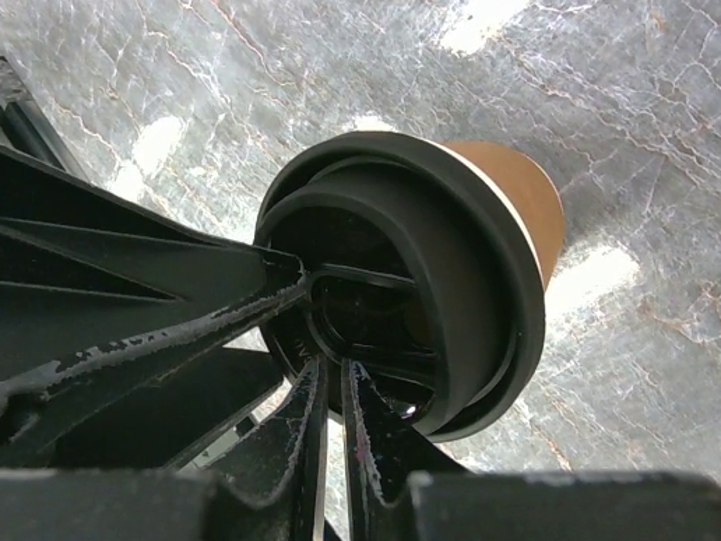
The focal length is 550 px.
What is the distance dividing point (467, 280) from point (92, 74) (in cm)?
29.2

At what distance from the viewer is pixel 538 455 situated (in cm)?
24.8

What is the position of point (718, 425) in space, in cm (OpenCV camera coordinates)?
(13.5, 5.8, 20.5)

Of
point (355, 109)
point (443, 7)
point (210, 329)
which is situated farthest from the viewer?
point (355, 109)

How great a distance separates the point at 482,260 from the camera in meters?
0.125

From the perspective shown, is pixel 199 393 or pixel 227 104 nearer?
pixel 199 393

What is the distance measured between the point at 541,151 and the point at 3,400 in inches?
7.40

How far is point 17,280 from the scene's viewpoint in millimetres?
104

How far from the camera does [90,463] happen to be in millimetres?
121

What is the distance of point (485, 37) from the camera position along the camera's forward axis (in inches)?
8.06

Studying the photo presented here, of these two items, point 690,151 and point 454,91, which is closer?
point 690,151

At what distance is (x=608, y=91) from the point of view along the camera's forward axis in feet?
0.624

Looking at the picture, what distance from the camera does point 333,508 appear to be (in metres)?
0.332

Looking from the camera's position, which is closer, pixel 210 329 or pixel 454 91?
pixel 210 329

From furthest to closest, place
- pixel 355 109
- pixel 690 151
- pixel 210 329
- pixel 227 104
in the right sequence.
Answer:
pixel 227 104 > pixel 355 109 > pixel 690 151 > pixel 210 329

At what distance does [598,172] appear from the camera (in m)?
0.200

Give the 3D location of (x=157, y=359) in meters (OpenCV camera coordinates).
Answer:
(-0.039, 0.017, 0.103)

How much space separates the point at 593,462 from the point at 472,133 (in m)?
0.149

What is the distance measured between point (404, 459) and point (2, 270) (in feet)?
0.274

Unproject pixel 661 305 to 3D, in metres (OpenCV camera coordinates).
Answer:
(0.110, 0.013, 0.202)

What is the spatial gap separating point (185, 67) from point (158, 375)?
0.221m

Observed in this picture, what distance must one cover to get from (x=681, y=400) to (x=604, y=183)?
89mm

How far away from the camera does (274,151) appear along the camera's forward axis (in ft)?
0.884
